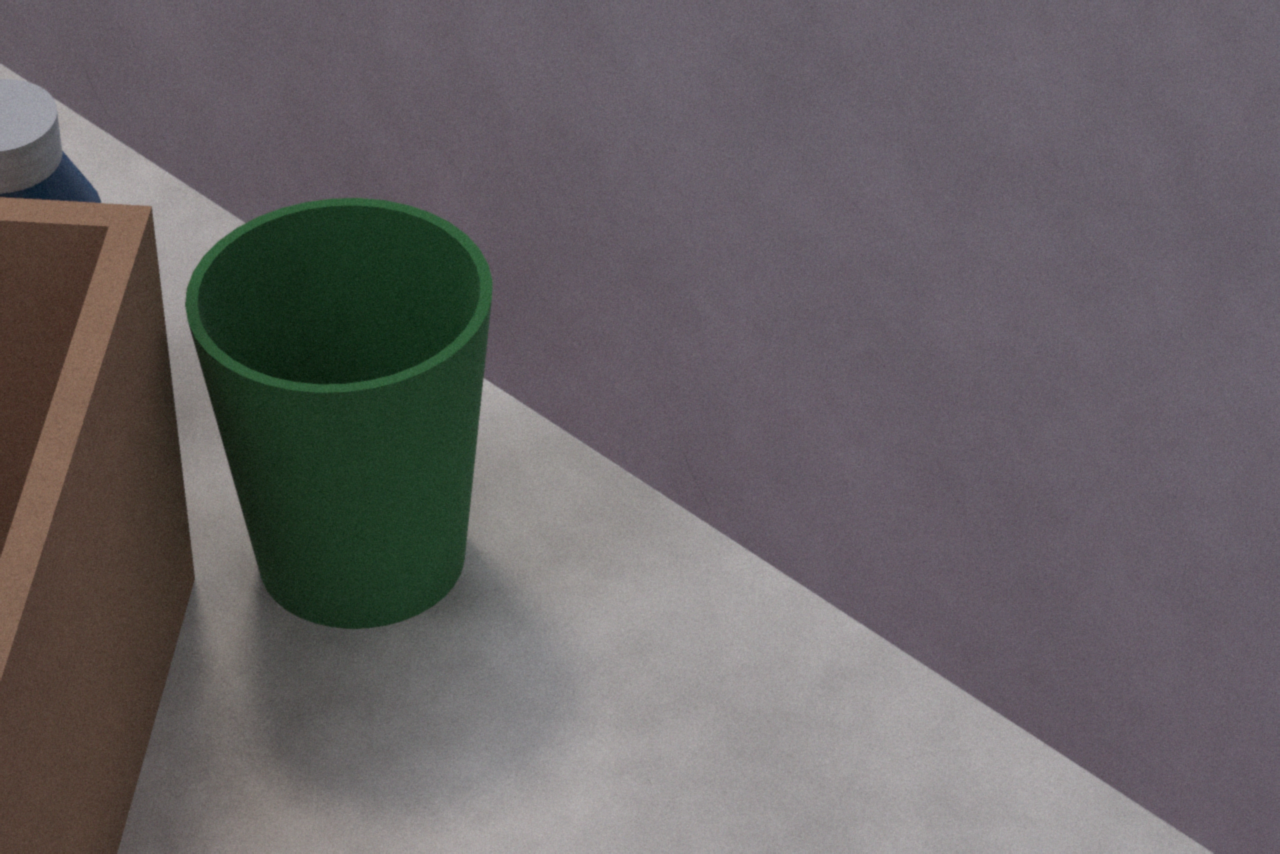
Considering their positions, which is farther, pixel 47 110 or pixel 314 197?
pixel 314 197

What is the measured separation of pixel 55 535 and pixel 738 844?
7.45 inches

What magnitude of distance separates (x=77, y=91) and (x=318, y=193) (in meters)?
0.14

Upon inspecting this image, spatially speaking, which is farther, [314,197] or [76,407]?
[314,197]

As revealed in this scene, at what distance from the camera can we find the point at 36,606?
111.7 centimetres

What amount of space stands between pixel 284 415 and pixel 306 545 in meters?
0.05

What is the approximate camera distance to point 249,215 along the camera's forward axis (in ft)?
6.11

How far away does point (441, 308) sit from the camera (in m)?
1.27

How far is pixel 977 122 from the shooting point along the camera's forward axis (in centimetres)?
151.5

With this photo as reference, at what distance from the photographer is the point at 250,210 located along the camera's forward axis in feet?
6.10

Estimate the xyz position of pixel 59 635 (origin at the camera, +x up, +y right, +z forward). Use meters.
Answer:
(-0.047, -0.130, 1.141)

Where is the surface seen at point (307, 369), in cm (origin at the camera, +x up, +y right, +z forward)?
(1.5, -8.4, 128.6)

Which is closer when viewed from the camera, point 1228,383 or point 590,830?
point 590,830

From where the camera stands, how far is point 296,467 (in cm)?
123.1

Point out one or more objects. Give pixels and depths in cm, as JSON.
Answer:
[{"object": "cup", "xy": [357, 452], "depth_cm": 122.5}]

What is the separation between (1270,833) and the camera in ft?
5.19

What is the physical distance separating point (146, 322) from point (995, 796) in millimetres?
233

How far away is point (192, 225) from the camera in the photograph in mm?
1399
